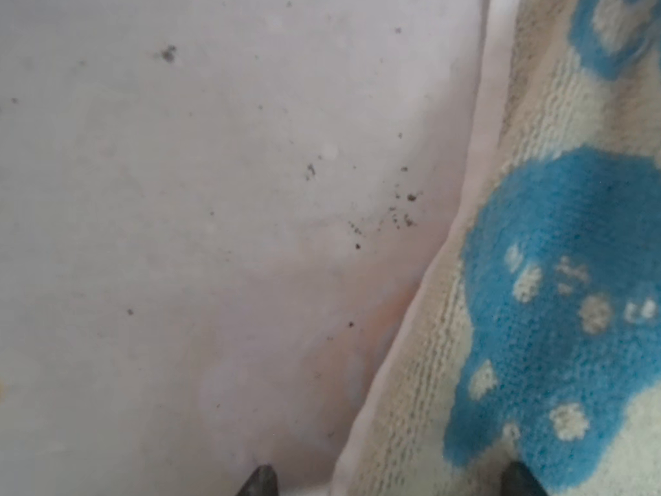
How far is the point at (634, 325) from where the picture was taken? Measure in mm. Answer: 77 millimetres
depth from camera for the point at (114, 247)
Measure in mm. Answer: 93 millimetres
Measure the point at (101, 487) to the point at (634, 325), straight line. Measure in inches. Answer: 4.4 inches
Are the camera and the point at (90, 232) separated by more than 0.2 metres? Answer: No
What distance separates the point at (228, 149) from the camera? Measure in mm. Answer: 92 millimetres
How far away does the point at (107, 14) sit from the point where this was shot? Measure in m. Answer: 0.087 metres
